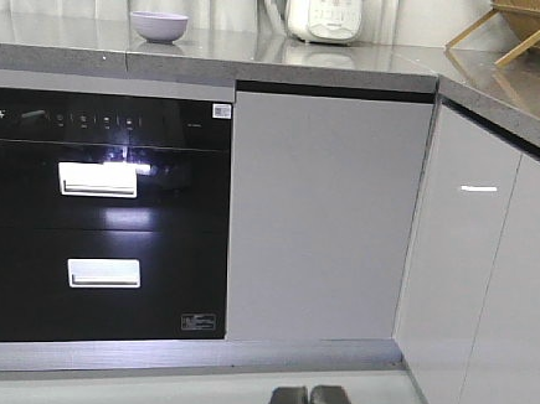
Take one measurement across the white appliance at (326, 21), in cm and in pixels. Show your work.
True size ~ 22.0 cm
Endpoints: (287, 21), (361, 21)
Apparent size = 361 - 287 = 74 px
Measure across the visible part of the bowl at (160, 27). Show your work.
True size ~ 11.6 cm
Endpoints: (133, 25), (185, 29)
Apparent size = sqrt((185 - 133)**2 + (29 - 25)**2) = 52 px
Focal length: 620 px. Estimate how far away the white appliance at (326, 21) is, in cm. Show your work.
Depth = focal length * true size / apparent size = 620 * 22.0 / 74 = 184.3 cm
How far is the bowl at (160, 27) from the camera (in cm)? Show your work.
Depth = focal length * true size / apparent size = 620 * 11.6 / 52 = 138.3 cm
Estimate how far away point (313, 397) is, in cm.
11.3
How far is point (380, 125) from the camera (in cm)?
145.1
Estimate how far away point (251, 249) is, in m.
1.55
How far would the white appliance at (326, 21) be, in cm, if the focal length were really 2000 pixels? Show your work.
Depth = focal length * true size / apparent size = 2000 * 22.0 / 74 = 594.6 cm
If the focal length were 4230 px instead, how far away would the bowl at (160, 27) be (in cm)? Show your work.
Depth = focal length * true size / apparent size = 4230 * 11.6 / 52 = 943.6 cm
